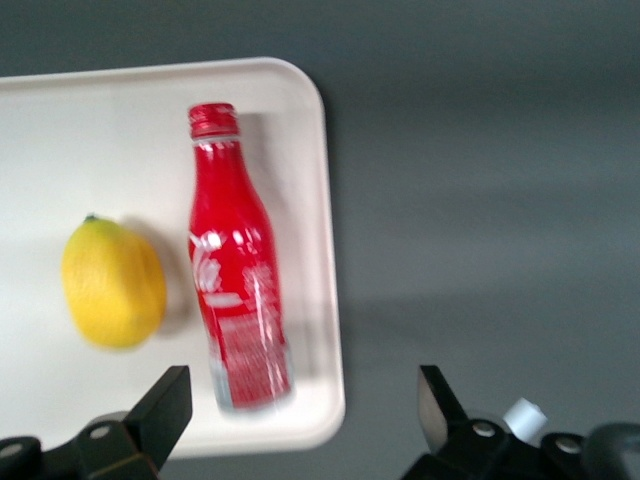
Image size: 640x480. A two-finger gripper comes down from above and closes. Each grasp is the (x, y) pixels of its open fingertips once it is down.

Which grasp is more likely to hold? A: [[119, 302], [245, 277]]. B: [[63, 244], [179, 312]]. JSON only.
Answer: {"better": "B", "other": "finger_hits_object"}

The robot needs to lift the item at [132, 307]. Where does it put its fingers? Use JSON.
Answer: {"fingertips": [[61, 289], [185, 276]]}

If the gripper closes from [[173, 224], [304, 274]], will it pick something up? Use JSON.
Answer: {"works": true}

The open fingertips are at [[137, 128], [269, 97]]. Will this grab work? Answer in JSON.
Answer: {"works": false, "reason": "off_balance"}

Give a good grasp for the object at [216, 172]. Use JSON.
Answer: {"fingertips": [[182, 265], [294, 248]]}

